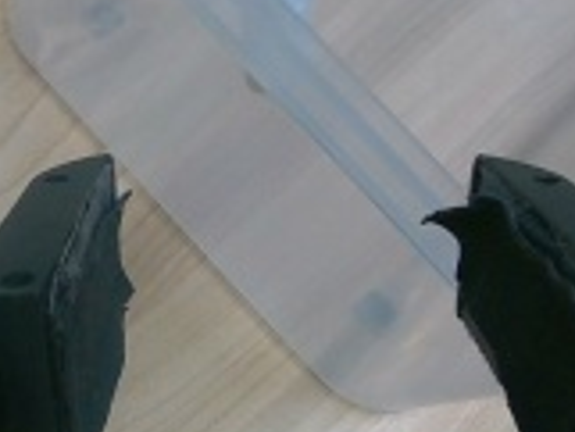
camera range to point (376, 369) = 19.7 centimetres
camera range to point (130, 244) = 21.2 centimetres
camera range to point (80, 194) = 9.5 centimetres
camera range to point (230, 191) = 18.2 centimetres
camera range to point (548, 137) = 27.2 centimetres
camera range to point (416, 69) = 26.2 centimetres
